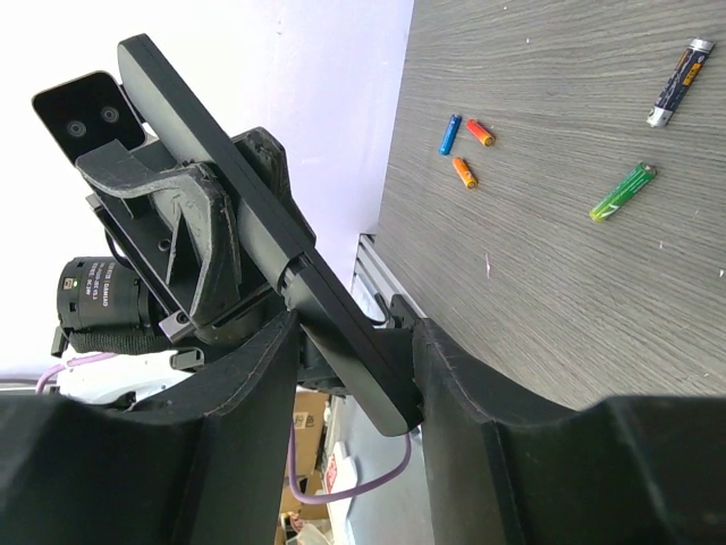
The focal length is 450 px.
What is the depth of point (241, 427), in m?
0.07
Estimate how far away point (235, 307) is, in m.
0.19
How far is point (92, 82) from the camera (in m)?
0.23
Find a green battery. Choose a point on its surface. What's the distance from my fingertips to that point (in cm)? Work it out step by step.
Where the fingertips would meet: pixel (356, 325), depth ≈ 14.9 cm
Green battery: pixel (643, 173), depth ≈ 24.1 cm
Forward = object depth − fingertip depth = 24.1 − 14.9 = 9.2 cm
Right of the fingertips ≈ 15.6 cm
Down from the fingertips ≈ -7.2 cm
Straight-line distance = √(forward² + right² + down²) = √(9.2² + 15.6² + (-7.2)²) = 19.5 cm
